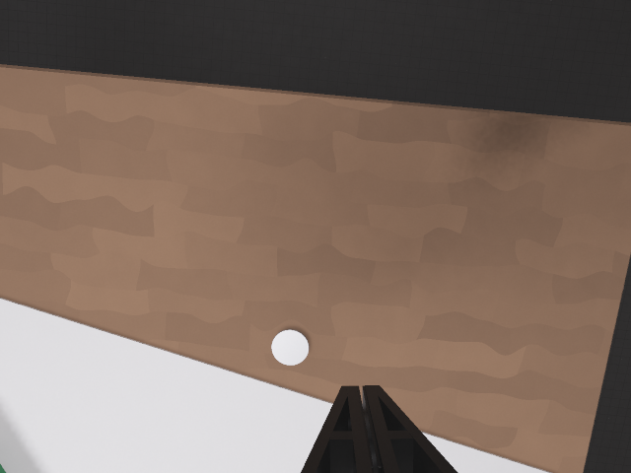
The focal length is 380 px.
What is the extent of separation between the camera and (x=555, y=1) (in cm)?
88.2

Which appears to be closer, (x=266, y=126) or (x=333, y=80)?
(x=266, y=126)

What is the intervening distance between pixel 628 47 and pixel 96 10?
4.134 ft

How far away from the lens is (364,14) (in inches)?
35.33

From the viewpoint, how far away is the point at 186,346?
22.3 centimetres

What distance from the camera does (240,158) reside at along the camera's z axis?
0.207 meters

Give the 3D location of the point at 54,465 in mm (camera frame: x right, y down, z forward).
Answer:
(-161, 141, 235)

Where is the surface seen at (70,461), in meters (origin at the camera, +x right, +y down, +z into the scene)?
(-0.151, 0.138, 0.235)

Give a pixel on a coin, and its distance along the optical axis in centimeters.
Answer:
(290, 347), 21.9 centimeters

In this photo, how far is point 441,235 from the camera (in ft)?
0.688

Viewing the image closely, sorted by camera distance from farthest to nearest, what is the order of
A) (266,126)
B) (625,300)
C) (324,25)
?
(625,300), (324,25), (266,126)

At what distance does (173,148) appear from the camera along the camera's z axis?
20.7 centimetres

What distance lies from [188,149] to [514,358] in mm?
217

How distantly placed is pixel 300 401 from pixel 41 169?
0.196m

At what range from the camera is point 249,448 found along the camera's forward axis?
23.0 centimetres

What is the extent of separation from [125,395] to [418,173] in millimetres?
213

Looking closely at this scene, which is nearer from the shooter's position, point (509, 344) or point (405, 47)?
point (509, 344)

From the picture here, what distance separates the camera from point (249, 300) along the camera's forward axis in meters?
0.218
